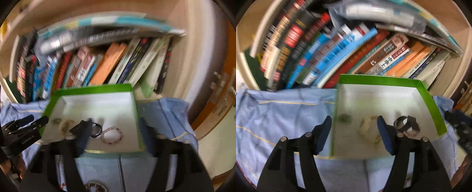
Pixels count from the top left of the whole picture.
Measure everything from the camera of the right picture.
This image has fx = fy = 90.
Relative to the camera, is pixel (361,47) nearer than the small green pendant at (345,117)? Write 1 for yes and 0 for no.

1

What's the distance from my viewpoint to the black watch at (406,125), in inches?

Approx. 6.2 in.

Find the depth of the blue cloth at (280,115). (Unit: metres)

Approx. 0.211 m.

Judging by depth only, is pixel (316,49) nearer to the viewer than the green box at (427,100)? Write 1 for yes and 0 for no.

1

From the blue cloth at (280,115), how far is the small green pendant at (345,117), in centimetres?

Approx. 21.0 cm.

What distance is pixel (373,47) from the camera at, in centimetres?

Approx. 19.3 cm.

